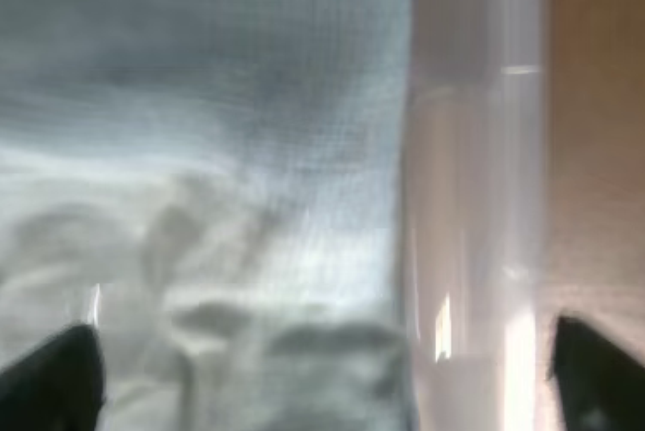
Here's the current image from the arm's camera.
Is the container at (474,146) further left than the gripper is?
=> no
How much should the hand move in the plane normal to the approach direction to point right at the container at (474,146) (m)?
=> right by 0.080, then down by 0.037
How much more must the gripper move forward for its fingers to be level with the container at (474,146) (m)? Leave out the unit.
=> 0.169
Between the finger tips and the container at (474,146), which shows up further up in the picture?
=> the container at (474,146)
